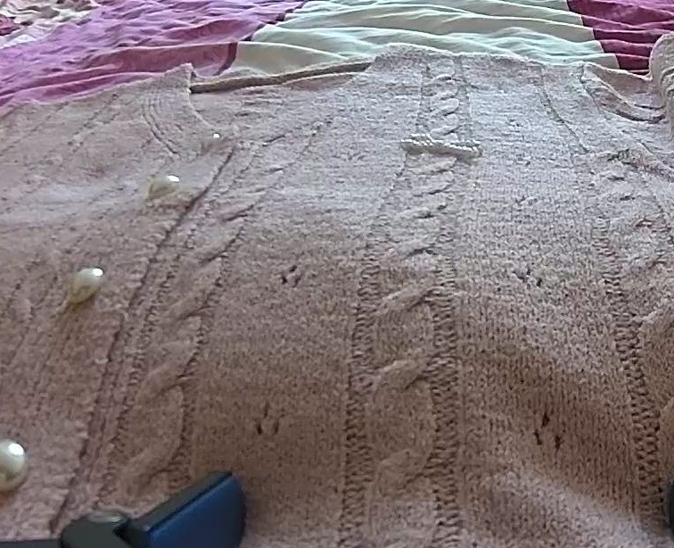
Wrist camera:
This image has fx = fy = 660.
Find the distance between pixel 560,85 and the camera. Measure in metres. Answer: 0.348 m.
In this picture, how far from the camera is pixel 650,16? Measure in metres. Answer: 0.505 m.
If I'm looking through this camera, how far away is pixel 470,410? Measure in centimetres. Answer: 14.6 cm.
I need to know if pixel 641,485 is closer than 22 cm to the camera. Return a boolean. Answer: True
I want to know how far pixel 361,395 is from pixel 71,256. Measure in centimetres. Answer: 12.9 cm.
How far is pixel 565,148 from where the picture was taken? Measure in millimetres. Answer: 275 mm.
